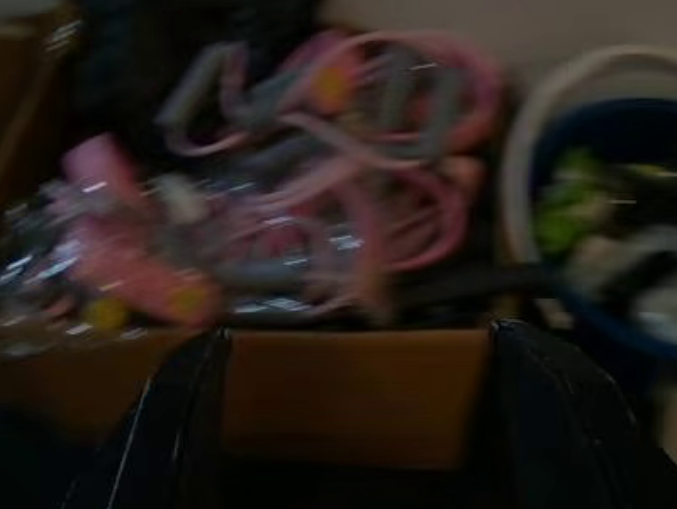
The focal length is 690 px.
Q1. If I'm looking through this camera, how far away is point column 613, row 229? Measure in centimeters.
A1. 69.0 cm.

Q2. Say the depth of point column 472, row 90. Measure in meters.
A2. 0.657 m.

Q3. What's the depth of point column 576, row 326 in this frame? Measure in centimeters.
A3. 64.0 cm.

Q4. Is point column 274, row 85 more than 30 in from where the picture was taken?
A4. No.

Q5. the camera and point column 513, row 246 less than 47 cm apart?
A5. No.

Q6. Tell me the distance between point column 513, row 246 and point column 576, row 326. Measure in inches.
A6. 3.8 in.

